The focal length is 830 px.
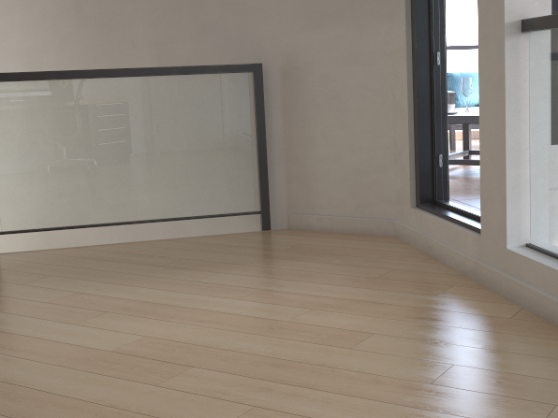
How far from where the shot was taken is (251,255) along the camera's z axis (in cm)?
435

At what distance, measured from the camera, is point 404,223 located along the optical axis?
4509 millimetres

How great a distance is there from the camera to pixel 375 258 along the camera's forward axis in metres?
4.13

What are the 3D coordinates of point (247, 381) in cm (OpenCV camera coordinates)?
(-9, 53, 255)

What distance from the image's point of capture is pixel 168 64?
17.8 ft

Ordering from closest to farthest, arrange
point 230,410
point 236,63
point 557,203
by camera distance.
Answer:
point 230,410 → point 557,203 → point 236,63

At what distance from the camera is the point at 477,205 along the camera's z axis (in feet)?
16.3

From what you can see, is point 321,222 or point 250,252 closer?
point 250,252

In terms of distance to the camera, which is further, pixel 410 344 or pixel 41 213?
pixel 41 213

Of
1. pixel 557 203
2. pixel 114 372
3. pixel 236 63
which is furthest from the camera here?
pixel 236 63

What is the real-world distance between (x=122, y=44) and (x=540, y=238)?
3.41 m

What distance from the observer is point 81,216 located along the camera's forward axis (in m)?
4.86

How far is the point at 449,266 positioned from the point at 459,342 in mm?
1112

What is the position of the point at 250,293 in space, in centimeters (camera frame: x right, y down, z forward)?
(-12, 36, 360)

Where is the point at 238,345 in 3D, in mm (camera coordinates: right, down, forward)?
(-140, 474, 2903)

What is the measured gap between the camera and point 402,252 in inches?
166

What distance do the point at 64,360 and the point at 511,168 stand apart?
1.81 m

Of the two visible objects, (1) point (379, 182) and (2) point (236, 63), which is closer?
(1) point (379, 182)

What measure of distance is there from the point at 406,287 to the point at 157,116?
2012mm

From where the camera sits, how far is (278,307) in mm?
3354

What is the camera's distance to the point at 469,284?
3526mm

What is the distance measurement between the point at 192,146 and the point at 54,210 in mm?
860

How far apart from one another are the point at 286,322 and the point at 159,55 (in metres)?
2.82
